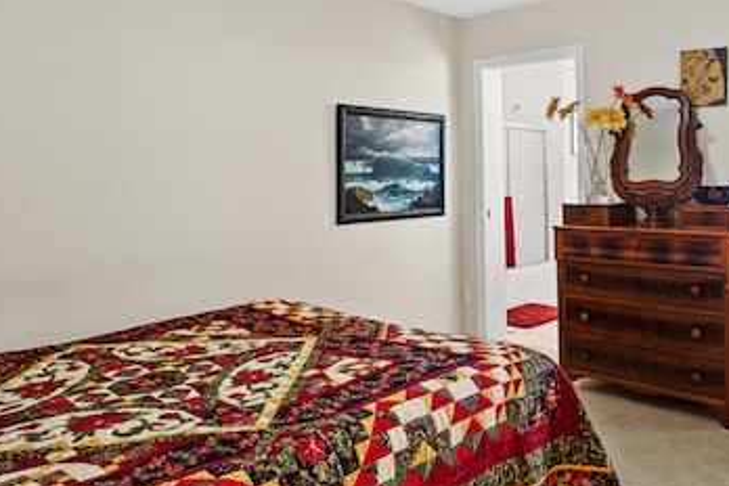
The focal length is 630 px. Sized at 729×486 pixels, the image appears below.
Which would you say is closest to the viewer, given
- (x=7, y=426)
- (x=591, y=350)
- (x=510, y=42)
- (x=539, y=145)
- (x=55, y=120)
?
(x=7, y=426)

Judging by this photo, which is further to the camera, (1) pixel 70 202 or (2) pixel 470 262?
(2) pixel 470 262

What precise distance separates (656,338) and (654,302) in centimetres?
19

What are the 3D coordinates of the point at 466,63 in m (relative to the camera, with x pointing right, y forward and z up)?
(0.77, 4.52, 1.34)

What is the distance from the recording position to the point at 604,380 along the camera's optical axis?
347 cm

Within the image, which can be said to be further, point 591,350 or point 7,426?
point 591,350

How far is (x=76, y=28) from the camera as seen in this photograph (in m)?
2.83

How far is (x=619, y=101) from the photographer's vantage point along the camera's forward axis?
358 centimetres

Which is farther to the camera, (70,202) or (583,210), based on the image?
(583,210)

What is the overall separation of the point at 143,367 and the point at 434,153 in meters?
2.66

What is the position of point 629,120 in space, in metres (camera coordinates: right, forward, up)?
(1.59, 3.52, 0.73)

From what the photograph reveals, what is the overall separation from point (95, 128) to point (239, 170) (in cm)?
73

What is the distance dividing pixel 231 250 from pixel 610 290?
6.75ft

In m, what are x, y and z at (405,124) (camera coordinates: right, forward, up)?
(0.29, 4.16, 0.80)

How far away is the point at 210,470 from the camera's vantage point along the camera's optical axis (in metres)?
1.40

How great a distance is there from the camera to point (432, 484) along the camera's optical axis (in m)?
1.69

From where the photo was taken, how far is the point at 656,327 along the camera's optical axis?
3208 mm

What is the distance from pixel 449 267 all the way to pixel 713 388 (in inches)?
77.9

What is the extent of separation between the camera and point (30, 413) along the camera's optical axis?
1853mm

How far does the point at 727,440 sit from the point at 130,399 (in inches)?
102

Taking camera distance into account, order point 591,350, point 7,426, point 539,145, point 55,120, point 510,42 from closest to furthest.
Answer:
1. point 7,426
2. point 55,120
3. point 591,350
4. point 510,42
5. point 539,145

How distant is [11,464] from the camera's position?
1530 mm

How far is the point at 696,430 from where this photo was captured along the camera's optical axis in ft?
9.88
